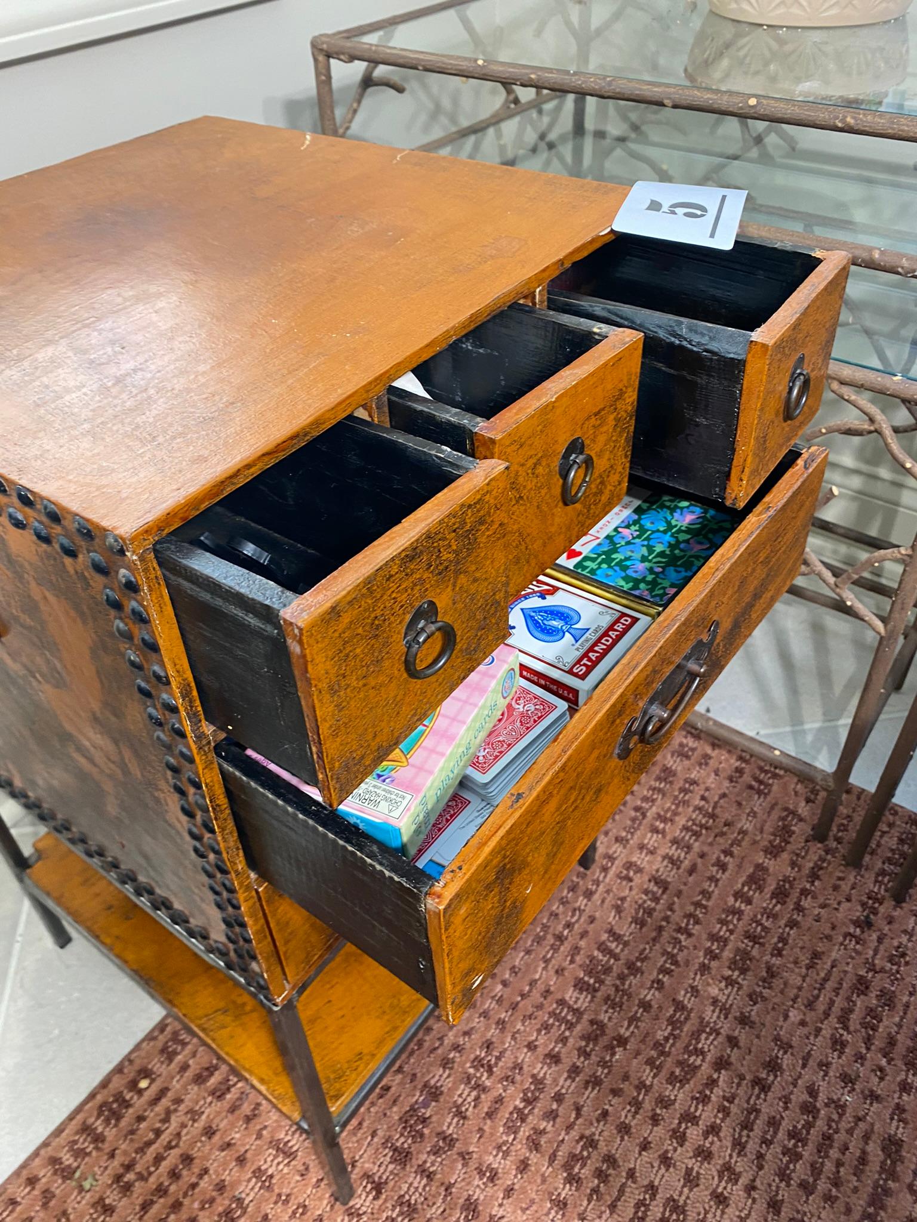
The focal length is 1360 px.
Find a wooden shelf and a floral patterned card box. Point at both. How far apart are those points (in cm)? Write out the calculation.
Wooden shelf: at (230, 1013), depth ≈ 83.3 cm
Floral patterned card box: at (649, 545), depth ≈ 84.8 cm
Gap across the image ≈ 38.7 cm
Depth gap = 84.8 − 83.3 = 1.5 cm
Total distance = √(gap across the image² + depth gap²) = √(38.7² + 1.5²) = 38.7 cm
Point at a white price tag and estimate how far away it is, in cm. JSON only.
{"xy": [682, 213], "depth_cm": 72.3}
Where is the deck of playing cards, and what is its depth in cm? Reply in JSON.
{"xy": [425, 760], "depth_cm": 65.9}
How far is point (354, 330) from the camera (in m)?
0.61
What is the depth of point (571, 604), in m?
0.80
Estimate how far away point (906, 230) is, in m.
0.82
